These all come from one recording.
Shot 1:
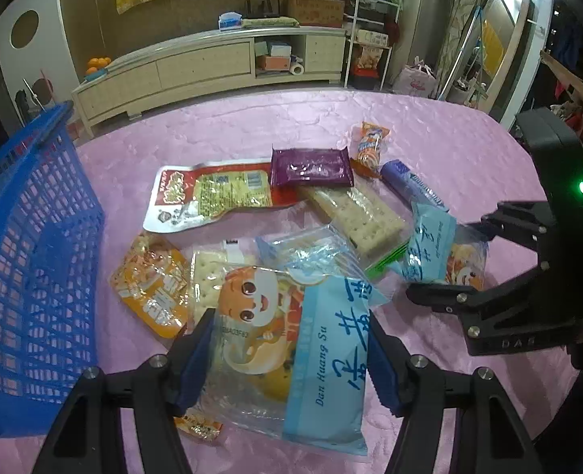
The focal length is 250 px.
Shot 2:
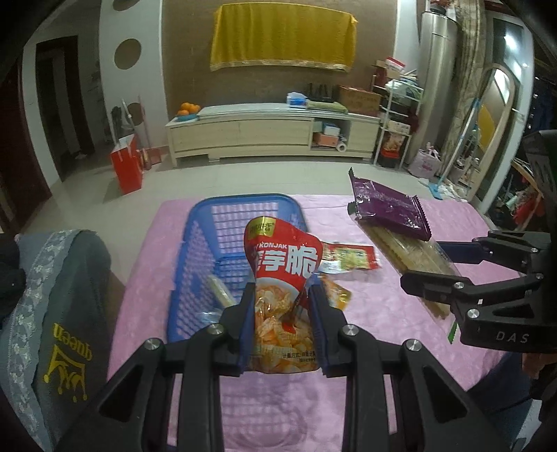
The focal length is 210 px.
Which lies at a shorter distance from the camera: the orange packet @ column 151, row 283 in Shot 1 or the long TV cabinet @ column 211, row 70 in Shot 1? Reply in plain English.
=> The orange packet is nearer.
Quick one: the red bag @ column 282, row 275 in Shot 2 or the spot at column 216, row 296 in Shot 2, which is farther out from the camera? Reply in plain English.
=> The spot at column 216, row 296 in Shot 2 lies farther out.
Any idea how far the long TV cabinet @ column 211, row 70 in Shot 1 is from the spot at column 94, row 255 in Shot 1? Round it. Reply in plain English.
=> The distance is about 140 centimetres.
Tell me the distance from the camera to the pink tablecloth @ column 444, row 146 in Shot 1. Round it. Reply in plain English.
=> It's about 30 centimetres away.
